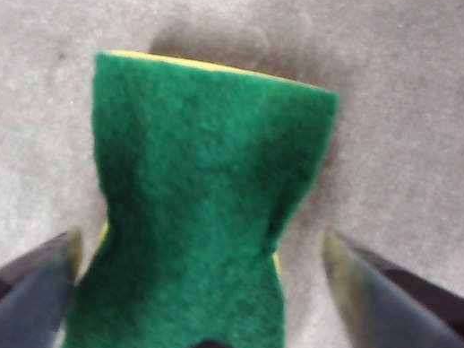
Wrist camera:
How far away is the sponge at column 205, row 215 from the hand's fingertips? 0.024 m
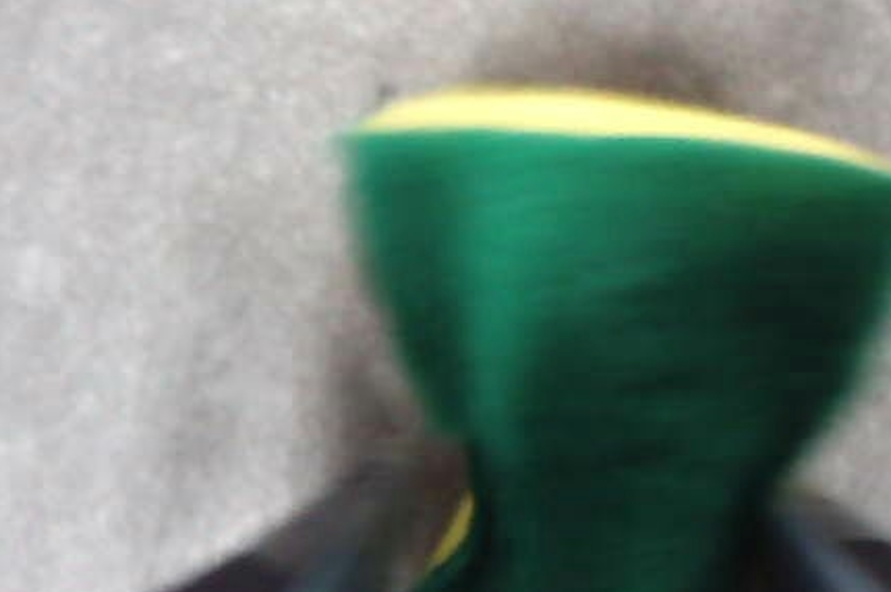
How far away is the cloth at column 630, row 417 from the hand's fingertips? 0.022 m
